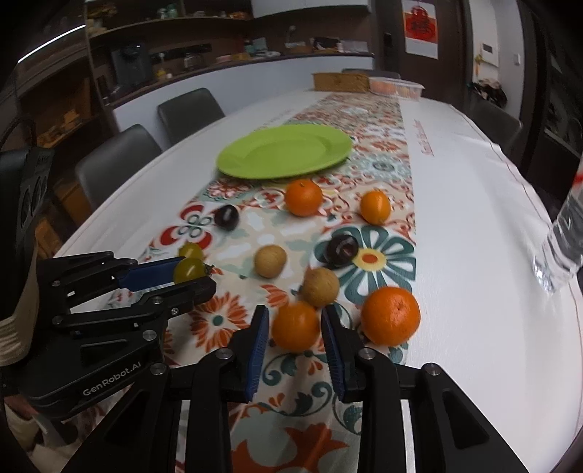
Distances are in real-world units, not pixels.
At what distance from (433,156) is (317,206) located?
272 mm

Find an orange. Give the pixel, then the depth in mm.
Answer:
[295,326], 120 mm

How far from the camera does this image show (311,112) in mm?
549

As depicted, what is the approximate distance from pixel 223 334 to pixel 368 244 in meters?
0.146

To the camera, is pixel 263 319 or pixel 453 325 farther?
pixel 453 325

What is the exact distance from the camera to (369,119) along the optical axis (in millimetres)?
472

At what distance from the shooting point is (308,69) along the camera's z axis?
4.866 ft

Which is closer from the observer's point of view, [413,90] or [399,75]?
[413,90]

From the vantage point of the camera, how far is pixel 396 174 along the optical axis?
0.278 meters

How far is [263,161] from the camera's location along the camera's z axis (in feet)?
1.087

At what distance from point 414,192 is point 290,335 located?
9.18 inches

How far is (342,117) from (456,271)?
48.8 centimetres

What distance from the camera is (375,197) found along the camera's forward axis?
8.02 inches

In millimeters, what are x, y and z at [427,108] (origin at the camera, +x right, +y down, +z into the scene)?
(510, -547, 621)

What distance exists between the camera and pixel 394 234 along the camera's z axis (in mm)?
203

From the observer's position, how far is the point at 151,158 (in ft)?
2.406

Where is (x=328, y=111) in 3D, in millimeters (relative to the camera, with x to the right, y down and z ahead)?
(95, -393, 545)

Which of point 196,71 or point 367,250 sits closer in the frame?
point 367,250
